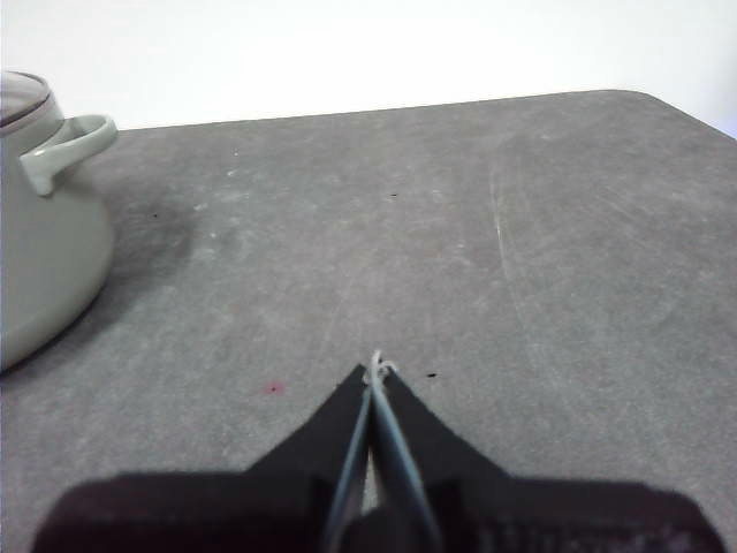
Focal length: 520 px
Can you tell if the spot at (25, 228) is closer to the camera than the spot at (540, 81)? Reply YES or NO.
YES
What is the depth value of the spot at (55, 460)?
258 millimeters or so.
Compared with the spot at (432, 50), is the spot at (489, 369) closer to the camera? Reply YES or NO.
YES
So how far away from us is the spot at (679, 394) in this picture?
Approximately 272 millimeters.
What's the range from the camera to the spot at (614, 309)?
The spot at (614, 309) sits about 332 millimeters away.
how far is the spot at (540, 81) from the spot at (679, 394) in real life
Roughly 557 millimeters.
